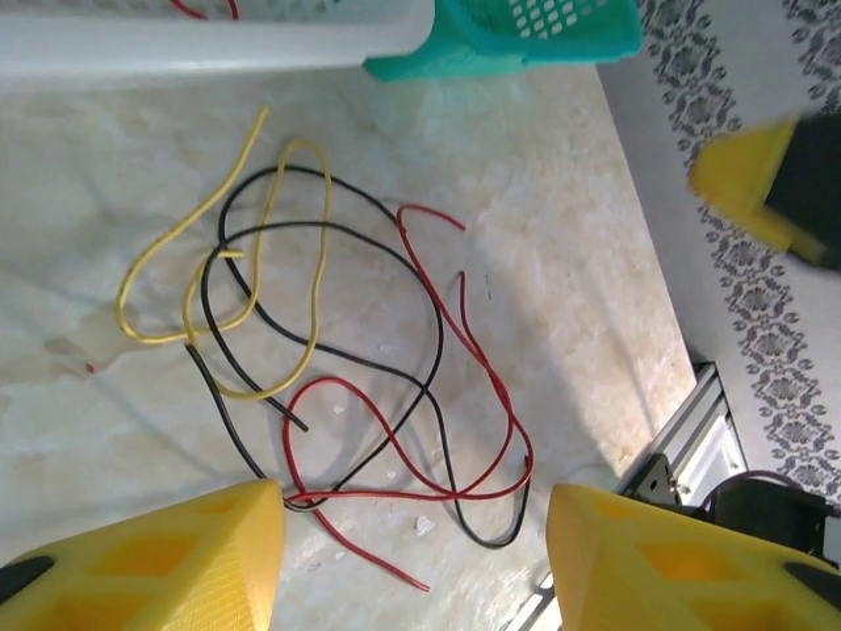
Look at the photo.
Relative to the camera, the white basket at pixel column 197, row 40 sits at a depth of 0.170 m.
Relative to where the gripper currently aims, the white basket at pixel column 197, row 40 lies 0.073 m left and 0.081 m up.
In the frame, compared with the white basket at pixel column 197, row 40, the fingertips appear lower.
